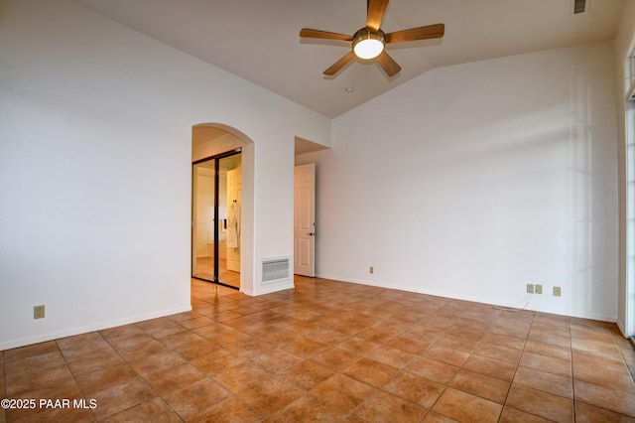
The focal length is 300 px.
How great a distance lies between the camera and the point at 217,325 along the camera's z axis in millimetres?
3424

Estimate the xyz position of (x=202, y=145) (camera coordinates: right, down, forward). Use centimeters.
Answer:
(-244, -140, 633)

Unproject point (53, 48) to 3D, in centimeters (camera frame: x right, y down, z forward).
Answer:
(-265, -163, 298)

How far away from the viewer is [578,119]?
3.78m

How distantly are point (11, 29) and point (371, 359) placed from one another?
14.7ft

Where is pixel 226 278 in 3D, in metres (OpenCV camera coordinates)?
(-1.84, 1.36, 6.02)

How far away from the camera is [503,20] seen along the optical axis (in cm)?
344

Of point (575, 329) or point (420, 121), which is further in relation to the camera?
point (420, 121)

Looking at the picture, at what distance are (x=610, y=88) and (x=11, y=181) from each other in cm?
659

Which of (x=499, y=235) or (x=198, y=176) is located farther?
(x=198, y=176)

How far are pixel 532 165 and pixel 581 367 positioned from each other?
8.58ft

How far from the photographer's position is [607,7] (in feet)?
10.0

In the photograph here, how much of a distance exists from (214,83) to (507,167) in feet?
14.3

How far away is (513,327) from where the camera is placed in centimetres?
343

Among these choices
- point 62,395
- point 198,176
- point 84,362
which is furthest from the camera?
point 198,176

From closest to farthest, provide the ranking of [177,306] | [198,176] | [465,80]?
[177,306] < [465,80] < [198,176]

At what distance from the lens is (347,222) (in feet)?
19.8

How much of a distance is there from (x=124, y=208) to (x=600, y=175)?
225 inches

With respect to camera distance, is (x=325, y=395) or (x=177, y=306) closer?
(x=325, y=395)

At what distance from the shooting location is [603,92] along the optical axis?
144 inches

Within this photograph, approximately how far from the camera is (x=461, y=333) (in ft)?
10.6

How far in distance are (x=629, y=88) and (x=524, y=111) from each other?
1173 millimetres

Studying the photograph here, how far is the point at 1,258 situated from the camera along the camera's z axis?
8.86 ft
